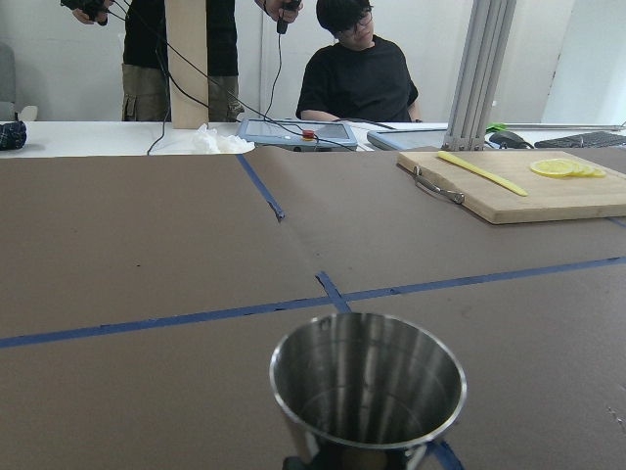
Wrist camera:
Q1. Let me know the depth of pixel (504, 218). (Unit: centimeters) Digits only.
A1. 51.3

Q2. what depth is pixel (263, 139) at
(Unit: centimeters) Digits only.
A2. 107.8

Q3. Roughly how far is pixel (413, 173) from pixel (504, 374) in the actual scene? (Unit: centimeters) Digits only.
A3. 41.6

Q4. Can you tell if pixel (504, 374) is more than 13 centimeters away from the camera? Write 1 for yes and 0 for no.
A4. 1

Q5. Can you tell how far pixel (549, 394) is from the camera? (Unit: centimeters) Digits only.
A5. 27.9

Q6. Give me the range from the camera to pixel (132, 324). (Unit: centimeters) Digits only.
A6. 30.8

